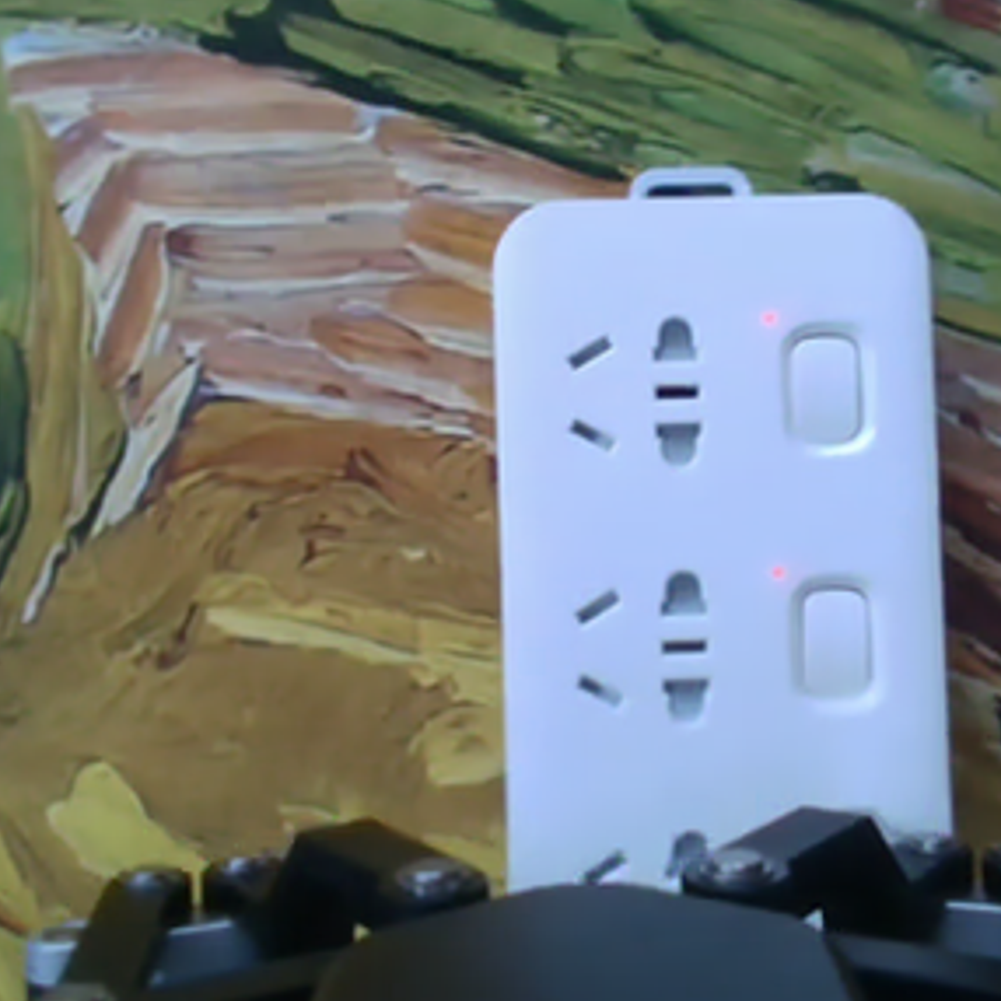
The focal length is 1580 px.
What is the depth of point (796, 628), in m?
0.260
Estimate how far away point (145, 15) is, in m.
0.286
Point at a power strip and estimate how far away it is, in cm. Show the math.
Location: (715, 358)
Opposite edges: (503, 531), (937, 519)
Span in the image = √((937 - 503)² + (531 - 519)²) = 434 px
True span ≈ 7.2 cm
Distance from the camera = focal length × true span / span in the image = 1580 × 7.2 / 434 = 26.2 cm
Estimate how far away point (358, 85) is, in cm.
28.8
